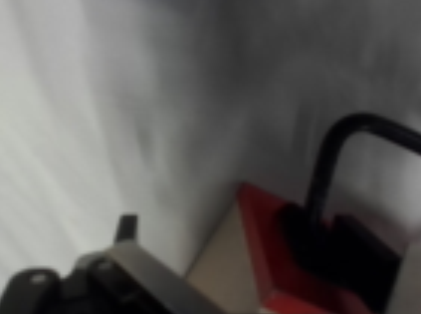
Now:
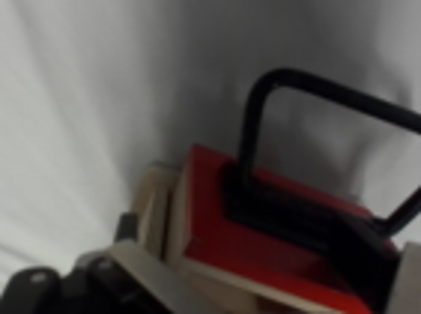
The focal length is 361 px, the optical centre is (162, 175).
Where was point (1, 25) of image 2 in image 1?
[11, 166]
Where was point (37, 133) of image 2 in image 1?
[39, 252]
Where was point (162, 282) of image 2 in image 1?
on the gripper
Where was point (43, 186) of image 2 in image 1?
hidden
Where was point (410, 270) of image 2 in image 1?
on the gripper
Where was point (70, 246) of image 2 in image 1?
out of view
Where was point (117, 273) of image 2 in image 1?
on the gripper
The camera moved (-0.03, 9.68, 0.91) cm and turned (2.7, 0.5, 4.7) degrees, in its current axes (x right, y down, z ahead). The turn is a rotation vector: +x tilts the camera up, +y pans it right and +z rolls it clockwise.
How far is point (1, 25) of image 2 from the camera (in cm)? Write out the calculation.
Match in image 1: (11, 166)
Lens distortion: small
Corrected for the turn = (11, 166) rotated by (-2.7, -0.5, -4.7) degrees = (8, 196)
Parallax in y = 196 − 25 = 171 px
Pixels from centre = 196 − 175 = 21 px
Depth = (focal length × move down − pixels from centre × move ahead) / parallax = (361 × 9.68 − 21 × 0.91) / 171 = (3494.48 − 19.11) / 171 = 3475.37 / 171 = 20.3 cm
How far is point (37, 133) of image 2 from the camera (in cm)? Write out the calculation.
Match in image 1: (39, 252)
Lens distortion: small
Corrected for the turn = (39, 252) rotated by (-2.7, -0.5, -4.7) degrees = (42, 280)
Parallax in y = 280 − 133 = 147 px
Pixels from centre = 280 − 175 = 105 px
Depth = (focal length × move down − pixels from centre × move ahead) / parallax = (361 × 9.68 − 105 × 0.91) / 147 = (3494.48 − 95.55) / 147 = 3398.93 / 147 = 23.1 cm
